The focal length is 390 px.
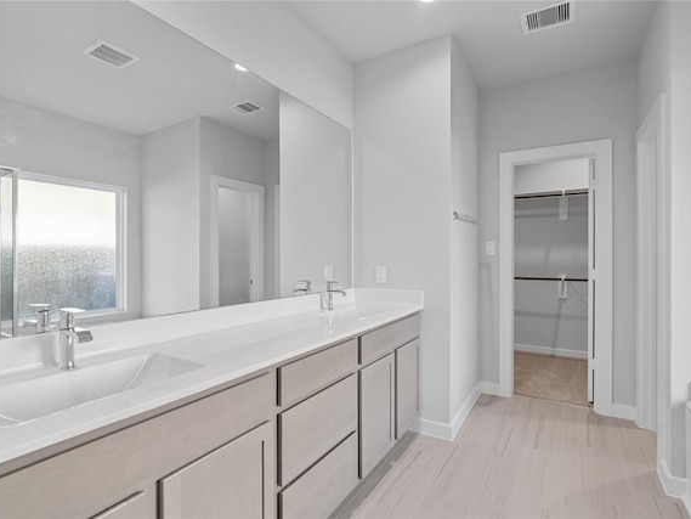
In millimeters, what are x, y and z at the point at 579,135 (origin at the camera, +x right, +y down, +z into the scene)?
(1835, -972, 3127)

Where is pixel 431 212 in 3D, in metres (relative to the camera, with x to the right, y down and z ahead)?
(0.57, -0.31, 2.62)

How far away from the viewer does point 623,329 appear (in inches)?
117

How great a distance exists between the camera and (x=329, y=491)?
5.42 feet

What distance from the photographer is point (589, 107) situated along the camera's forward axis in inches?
122

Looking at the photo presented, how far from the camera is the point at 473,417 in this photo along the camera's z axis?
2.94 m

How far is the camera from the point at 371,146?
2.86 metres

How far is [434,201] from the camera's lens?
2614 millimetres

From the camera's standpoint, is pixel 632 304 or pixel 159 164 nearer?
pixel 159 164

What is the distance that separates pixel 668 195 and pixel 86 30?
105 inches

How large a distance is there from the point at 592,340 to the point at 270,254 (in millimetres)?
2608

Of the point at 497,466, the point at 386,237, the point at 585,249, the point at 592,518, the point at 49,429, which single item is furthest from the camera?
the point at 585,249

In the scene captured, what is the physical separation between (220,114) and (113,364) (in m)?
1.22

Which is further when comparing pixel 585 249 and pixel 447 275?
pixel 585 249

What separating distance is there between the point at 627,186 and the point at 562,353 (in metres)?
2.41

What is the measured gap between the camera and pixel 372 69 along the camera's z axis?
2.86m

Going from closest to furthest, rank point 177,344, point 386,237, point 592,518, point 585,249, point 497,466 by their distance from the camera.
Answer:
point 177,344 < point 592,518 < point 497,466 < point 386,237 < point 585,249

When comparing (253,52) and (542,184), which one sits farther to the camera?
(542,184)

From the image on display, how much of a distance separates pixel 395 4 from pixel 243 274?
178 centimetres

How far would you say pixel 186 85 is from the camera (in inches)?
67.3

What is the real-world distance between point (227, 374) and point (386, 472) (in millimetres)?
1468

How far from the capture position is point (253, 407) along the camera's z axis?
125 centimetres

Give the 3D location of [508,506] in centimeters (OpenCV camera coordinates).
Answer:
(78, 118, 190)
